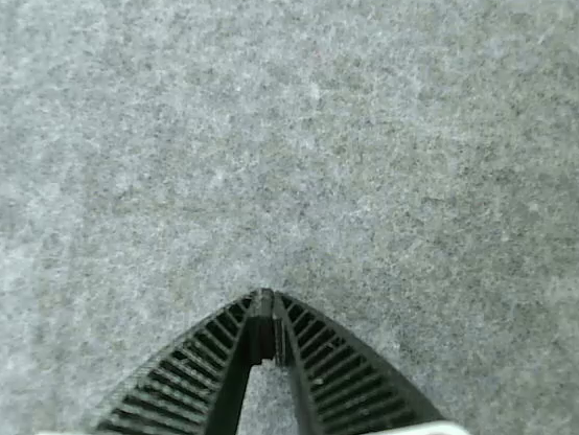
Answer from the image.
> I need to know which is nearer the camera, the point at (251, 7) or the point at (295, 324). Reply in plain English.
Between the point at (251, 7) and the point at (295, 324), the lens is nearest to the point at (295, 324).
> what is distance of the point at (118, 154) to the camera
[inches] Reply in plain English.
The z-distance from the camera to the point at (118, 154) is 5.6 inches.
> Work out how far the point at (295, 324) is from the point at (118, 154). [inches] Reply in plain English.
Measured in 3D, the distance from the point at (295, 324) to the point at (118, 154) is 3.0 inches.
